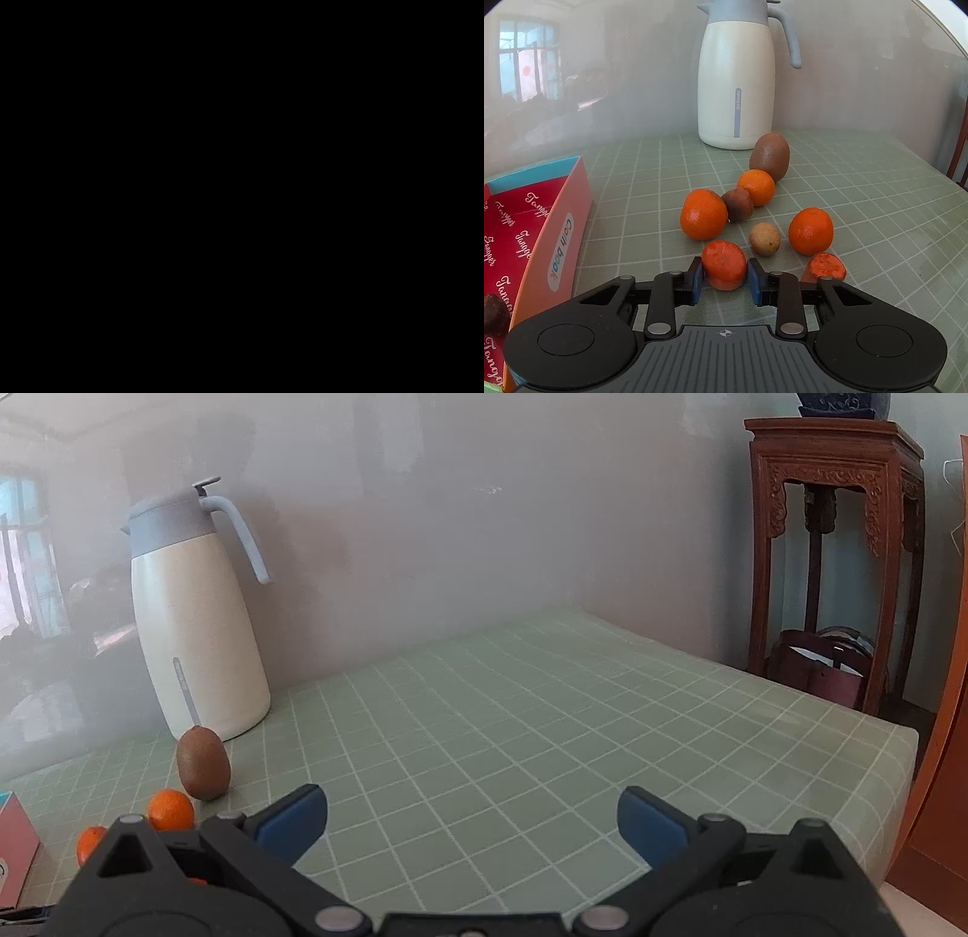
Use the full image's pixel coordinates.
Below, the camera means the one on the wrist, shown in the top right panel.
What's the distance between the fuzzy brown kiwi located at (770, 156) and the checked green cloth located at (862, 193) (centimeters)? approximately 13.9 cm
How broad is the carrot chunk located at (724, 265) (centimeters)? approximately 2.7 cm
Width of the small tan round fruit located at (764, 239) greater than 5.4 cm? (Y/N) N
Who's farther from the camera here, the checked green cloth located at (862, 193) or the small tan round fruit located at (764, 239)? the checked green cloth
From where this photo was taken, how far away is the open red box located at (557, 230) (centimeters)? approximately 13.3 cm
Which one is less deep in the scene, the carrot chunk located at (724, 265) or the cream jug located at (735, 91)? the carrot chunk
